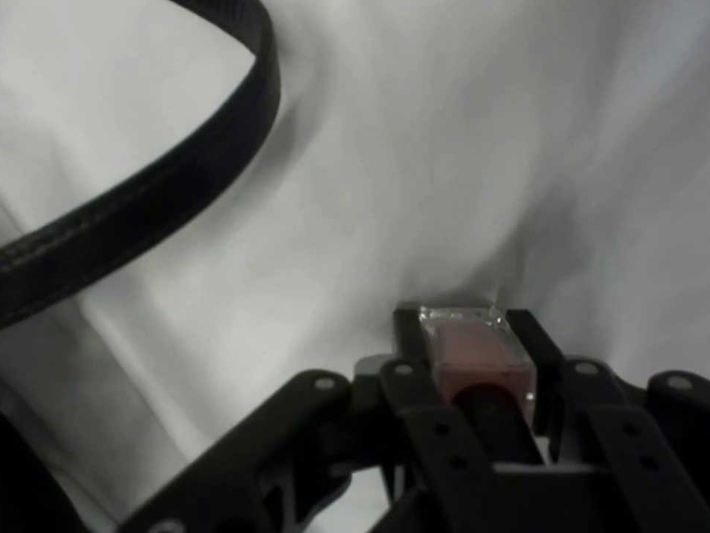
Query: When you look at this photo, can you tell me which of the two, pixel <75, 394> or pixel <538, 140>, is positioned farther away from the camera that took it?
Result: pixel <75, 394>
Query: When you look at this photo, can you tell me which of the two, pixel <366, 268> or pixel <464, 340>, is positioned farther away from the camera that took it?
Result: pixel <366, 268>
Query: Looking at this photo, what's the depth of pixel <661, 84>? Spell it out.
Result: fifteen centimetres
